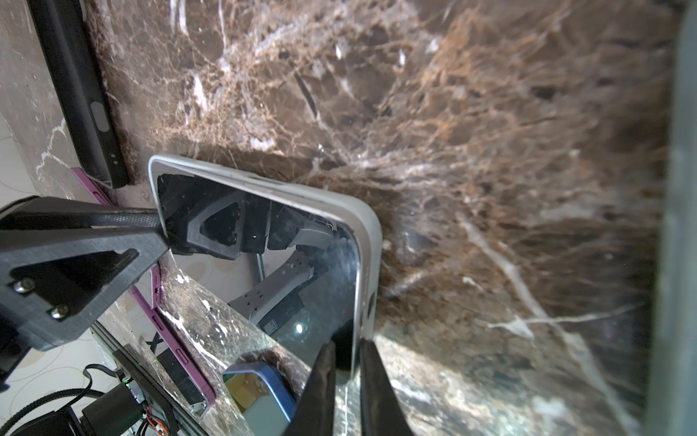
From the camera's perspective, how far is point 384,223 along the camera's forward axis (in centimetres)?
8.7

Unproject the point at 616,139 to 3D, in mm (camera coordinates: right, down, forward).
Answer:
(58, -15, 52)

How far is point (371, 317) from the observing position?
0.311ft

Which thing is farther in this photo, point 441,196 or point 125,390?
point 125,390

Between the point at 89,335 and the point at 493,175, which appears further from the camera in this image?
the point at 89,335

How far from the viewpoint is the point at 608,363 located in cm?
6.4

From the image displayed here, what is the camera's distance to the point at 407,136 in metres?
0.07

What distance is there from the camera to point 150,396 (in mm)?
360

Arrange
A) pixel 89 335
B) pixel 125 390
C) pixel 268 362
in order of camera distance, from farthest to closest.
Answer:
pixel 89 335, pixel 125 390, pixel 268 362

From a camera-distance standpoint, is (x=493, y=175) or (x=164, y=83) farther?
(x=164, y=83)

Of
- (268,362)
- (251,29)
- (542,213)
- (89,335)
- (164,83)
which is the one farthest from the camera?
(89,335)

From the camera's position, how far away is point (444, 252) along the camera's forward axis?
0.258ft

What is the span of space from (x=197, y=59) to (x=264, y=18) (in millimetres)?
48

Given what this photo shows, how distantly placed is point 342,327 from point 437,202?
5.5 cm

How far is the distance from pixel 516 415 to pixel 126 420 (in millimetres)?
537

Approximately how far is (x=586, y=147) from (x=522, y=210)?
1.8cm

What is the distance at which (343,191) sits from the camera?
93 mm

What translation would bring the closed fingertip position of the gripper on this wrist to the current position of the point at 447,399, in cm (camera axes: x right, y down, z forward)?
(3.9, 1.6, 0.0)

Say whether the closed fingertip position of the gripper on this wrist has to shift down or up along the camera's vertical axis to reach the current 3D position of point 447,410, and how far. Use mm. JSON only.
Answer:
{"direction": "down", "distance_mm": 21}

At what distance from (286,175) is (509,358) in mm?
102

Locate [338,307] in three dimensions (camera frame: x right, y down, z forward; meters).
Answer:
(-0.004, 0.032, 0.090)

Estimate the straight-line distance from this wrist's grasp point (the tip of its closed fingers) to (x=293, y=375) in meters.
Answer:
0.08

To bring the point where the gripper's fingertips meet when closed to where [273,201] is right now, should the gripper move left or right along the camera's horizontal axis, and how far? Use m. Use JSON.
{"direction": "left", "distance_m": 0.029}

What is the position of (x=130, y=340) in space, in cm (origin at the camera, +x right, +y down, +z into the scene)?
(-34.0, 18.2, 37.8)

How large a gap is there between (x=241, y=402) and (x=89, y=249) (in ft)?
0.44

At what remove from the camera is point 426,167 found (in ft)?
0.24

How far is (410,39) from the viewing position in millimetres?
67
